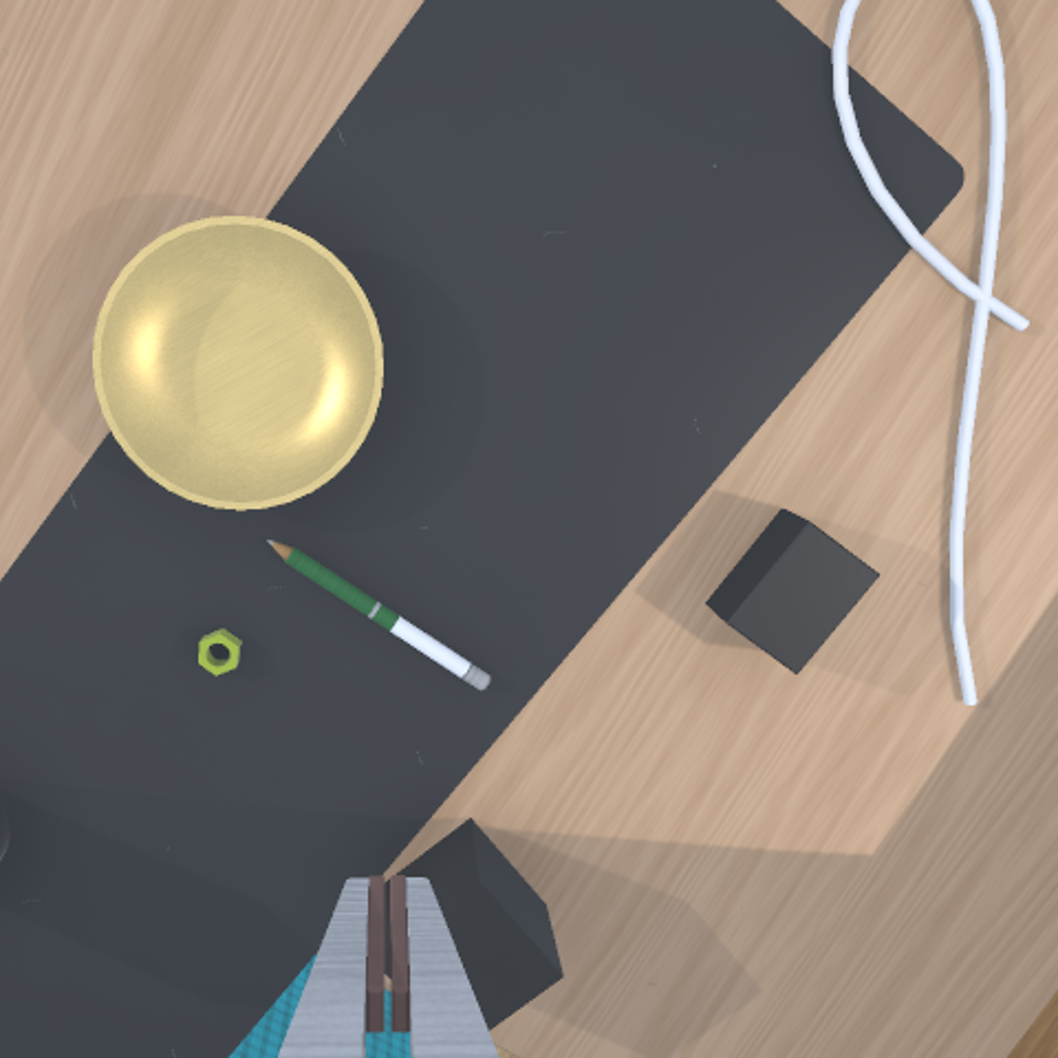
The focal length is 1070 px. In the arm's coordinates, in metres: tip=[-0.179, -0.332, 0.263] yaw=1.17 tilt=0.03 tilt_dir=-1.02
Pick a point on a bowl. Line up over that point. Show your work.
Bowl: at (239, 362)
Going straight down, the gripper lands at: (400, 512)
Offset right in the picture ~ -0.064 m
Offset up in the picture ~ 0.062 m
Picture right, in the arm's axes = (cos(yaw), sin(yaw)) = (cos(1.17), sin(1.17)) = (0.390, 0.921)
Picture up, in the arm's axes = (-sin(yaw), cos(yaw)) = (-0.921, 0.390)
Move = offset right * picture right + offset up * picture up = -0.064 * (0.390, 0.921) + 0.062 * (-0.921, 0.390) = (-0.082, -0.035) m
Goal = tip + move = (-0.179, -0.332) + (-0.082, -0.035) = (-0.261, -0.367) m
Length of the move = sqrt((-0.082)**2 + (-0.035)**2) = 0.089 m
Lined up before the move (within 0.02 m)? 0.089 >= 0.02, so no
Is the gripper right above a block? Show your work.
Block: at (792, 589)
Going straight down, the gripper lands at: (400, 512)
Offset right in the picture ~ 0.154 m
Offset up in the picture ~ -0.024 m
Picture right, in the arm's axes = (cos(yaw), sin(yaw)) = (cos(1.17), sin(1.17)) = (0.390, 0.921)
Picture up, in the arm's axes = (-sin(yaw), cos(yaw)) = (-0.921, 0.390)
Move = offset right * picture right + offset up * picture up = 0.154 * (0.390, 0.921) + (-0.024) * (-0.921, 0.390) = (0.082, 0.132) m
Goal = tip + move = (-0.179, -0.332) + (0.082, 0.132) = (-0.097, -0.200) m
Length of the move = sqrt(0.082**2 + 0.132**2) = 0.155 m
Lined up (within 0.02 m)? 0.155 >= 0.02, so no
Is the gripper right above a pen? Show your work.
Pen: at (382, 616)
Going straight down, the gripper lands at: (400, 512)
Offset right in the picture ~ -0.007 m
Offset up in the picture ~ -0.042 m
Picture right, in the arm's axes = (cos(yaw), sin(yaw)) = (cos(1.17), sin(1.17)) = (0.390, 0.921)
Picture up, in the arm's axes = (-sin(yaw), cos(yaw)) = (-0.921, 0.390)
Move = offset right * picture right + offset up * picture up = -0.007 * (0.390, 0.921) + (-0.042) * (-0.921, 0.390) = (0.036, -0.023) m
Goal = tip + move = (-0.179, -0.332) + (0.036, -0.023) = (-0.143, -0.355) m
Length of the move = sqrt(0.036**2 + (-0.023)**2) = 0.043 m
Lined up (within 0.02 m)? 0.043 >= 0.02, so no
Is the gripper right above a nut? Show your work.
Nut: at (210, 660)
Going straight down, the gripper lands at: (400, 512)
Offset right in the picture ~ -0.080 m
Offset up in the picture ~ -0.062 m
Picture right, in the arm's axes = (cos(yaw), sin(yaw)) = (cos(1.17), sin(1.17)) = (0.390, 0.921)
Picture up, in the arm's axes = (-sin(yaw), cos(yaw)) = (-0.921, 0.390)
Move = offset right * picture right + offset up * picture up = -0.080 * (0.390, 0.921) + (-0.062) * (-0.921, 0.390) = (0.026, -0.098) m
Goal = tip + move = (-0.179, -0.332) + (0.026, -0.098) = (-0.153, -0.430) m
Length of the move = sqrt(0.026**2 + (-0.098)**2) = 0.101 m
Lined up (within 0.02 m)? 0.101 >= 0.02, so no
